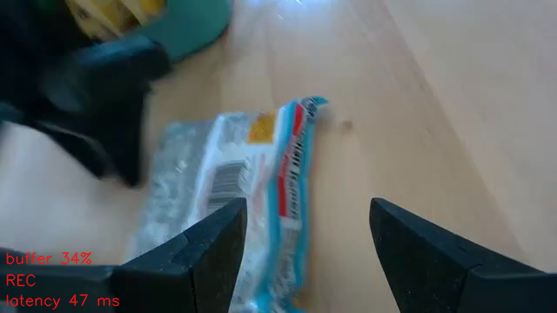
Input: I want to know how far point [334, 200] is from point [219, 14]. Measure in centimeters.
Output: About 21.5 centimeters
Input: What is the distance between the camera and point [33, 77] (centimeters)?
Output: About 16.5 centimeters
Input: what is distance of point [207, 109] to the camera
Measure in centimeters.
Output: About 23.8 centimeters
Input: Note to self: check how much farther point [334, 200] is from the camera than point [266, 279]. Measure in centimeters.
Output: About 2.4 centimeters
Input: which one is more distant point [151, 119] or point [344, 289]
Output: Point [151, 119]
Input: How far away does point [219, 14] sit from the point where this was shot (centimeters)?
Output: About 26.8 centimeters
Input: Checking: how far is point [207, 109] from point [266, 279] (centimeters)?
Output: About 15.5 centimeters
